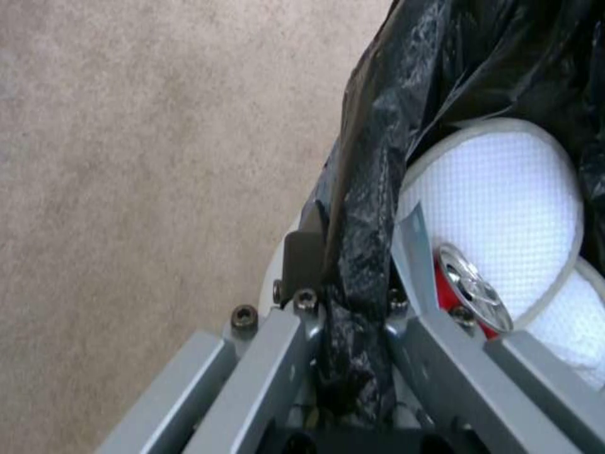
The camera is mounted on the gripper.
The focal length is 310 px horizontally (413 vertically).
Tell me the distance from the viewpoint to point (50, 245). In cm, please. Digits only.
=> 34.1
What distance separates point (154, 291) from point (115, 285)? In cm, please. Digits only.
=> 4.1
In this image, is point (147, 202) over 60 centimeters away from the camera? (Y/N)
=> N
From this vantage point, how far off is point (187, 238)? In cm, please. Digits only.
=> 41.0
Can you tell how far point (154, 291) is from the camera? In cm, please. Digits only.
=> 37.4
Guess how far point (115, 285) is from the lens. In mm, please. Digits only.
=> 358
